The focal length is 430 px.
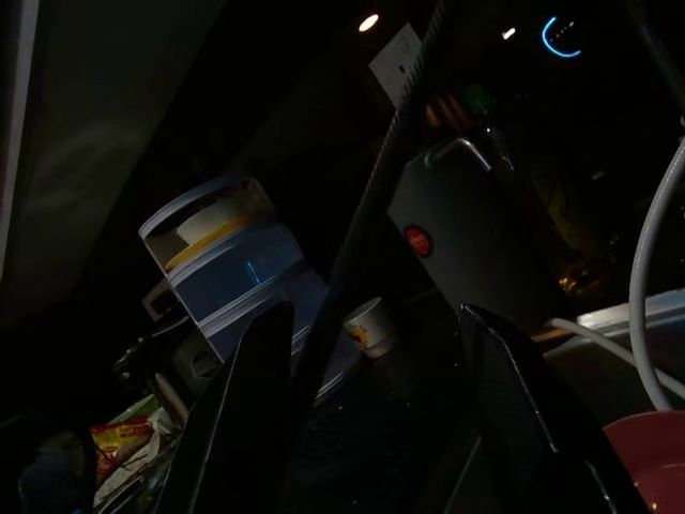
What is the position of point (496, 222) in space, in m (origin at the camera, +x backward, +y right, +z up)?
(-0.471, 0.168, 0.029)

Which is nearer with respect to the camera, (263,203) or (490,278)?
(490,278)

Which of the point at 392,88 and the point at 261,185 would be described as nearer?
the point at 392,88

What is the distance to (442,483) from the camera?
378mm

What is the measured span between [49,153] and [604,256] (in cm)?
85.3

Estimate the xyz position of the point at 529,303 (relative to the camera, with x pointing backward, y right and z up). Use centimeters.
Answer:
(-47.5, 20.6, -6.0)

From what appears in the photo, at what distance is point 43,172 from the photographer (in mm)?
782

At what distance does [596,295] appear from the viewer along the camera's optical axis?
0.468 meters

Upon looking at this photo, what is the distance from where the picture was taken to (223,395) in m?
0.072

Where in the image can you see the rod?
(370, 229)

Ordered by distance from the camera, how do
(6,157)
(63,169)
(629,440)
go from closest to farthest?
(629,440) < (6,157) < (63,169)

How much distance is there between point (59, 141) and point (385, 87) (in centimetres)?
55.7

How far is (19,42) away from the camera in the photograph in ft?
1.620

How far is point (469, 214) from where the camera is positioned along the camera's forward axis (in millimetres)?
466

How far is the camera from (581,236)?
463 millimetres

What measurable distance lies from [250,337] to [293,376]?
0.64 inches

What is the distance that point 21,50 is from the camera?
1.652 ft

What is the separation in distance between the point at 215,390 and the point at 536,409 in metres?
0.053
